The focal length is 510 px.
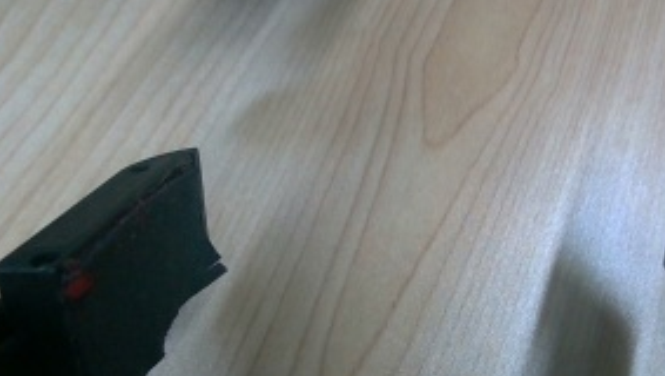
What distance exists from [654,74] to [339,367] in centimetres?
10.8

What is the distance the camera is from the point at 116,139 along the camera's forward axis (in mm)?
127

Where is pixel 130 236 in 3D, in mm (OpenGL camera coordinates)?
(-26, -6, -71)

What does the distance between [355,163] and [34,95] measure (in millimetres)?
82

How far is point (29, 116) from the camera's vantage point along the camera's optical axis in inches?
5.18

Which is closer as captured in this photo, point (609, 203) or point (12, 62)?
point (609, 203)

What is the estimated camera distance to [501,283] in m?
0.11

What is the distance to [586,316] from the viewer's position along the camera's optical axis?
10.3 cm

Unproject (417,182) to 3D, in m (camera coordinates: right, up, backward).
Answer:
(0.020, 0.001, -0.117)

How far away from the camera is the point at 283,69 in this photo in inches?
5.20

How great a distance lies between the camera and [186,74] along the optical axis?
0.438 feet

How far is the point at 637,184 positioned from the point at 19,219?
0.14 metres

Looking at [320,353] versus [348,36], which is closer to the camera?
[320,353]

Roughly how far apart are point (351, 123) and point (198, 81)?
41 millimetres

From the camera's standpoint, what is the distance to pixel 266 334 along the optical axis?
107mm

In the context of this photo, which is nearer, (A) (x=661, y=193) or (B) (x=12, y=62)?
(A) (x=661, y=193)

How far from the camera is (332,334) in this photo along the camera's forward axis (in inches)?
4.17

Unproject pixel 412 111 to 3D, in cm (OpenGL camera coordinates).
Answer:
(2.0, 1.9, -12.4)

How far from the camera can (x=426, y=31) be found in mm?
134

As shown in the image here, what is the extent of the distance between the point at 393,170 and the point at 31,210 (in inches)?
3.21
